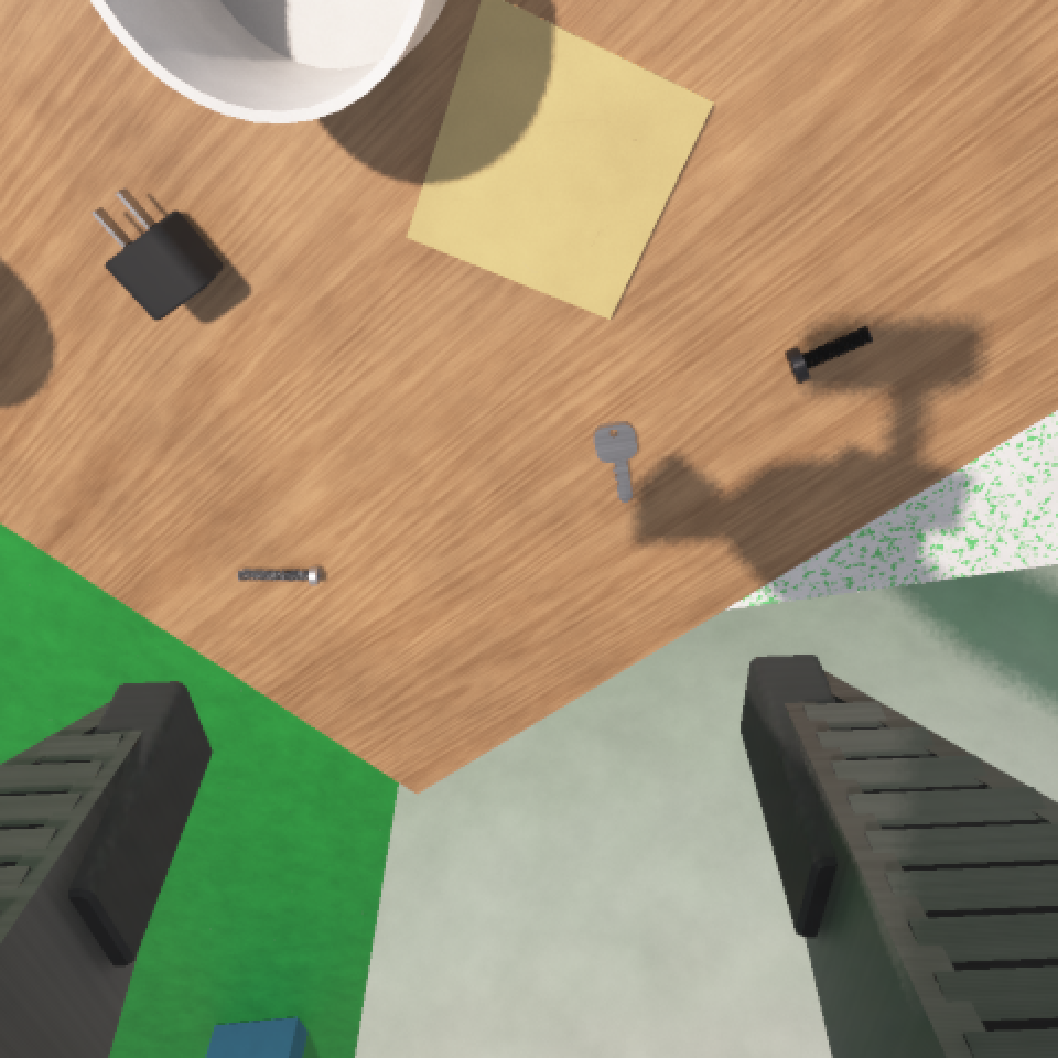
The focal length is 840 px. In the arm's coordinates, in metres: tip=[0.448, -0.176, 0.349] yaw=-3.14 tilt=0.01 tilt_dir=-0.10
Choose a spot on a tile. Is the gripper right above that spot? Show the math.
Tile: at (554, 159)
Going straight down, the gripper lands at: (515, 174)
Gap right in the picture ~ 0.015 m
Gap up in the picture ~ 0.005 m
Picture right, in the arm's axes = (cos(yaw), sin(yaw)) = (cos(-3.14), sin(-3.14)) = (-1.000, -0.002)
Picture up, in the arm's axes = (-sin(yaw), cos(yaw)) = (0.002, -1.000)
Move = gap right * picture right + gap up * picture up = 0.015 * (-1.000, -0.002) + 0.005 * (0.002, -1.000) = (-0.015, -0.005) m
Target = tip + move = (0.448, -0.176) + (-0.015, -0.005) = (0.433, -0.181) m
Distance to move = sqrt((-0.015)**2 + (-0.005)**2) = 0.016 m
Lined up (within 0.02 m)? 0.016 < 0.02, so yes
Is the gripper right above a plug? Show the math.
Plug: at (159, 258)
Going straight down, the gripper lands at: (515, 174)
Gap right in the picture ~ -0.130 m
Gap up in the picture ~ -0.019 m
Picture right, in the arm's axes = (cos(yaw), sin(yaw)) = (cos(-3.14), sin(-3.14)) = (-1.000, -0.002)
Picture up, in the arm's axes = (-sin(yaw), cos(yaw)) = (0.002, -1.000)
Move = gap right * picture right + gap up * picture up = -0.130 * (-1.000, -0.002) + (-0.019) * (0.002, -1.000) = (0.130, 0.019) m
Target = tip + move = (0.448, -0.176) + (0.130, 0.019) = (0.578, -0.157) m
Distance to move = sqrt(0.130**2 + 0.019**2) = 0.131 m
Lined up (within 0.02 m)? 0.131 >= 0.02, so no
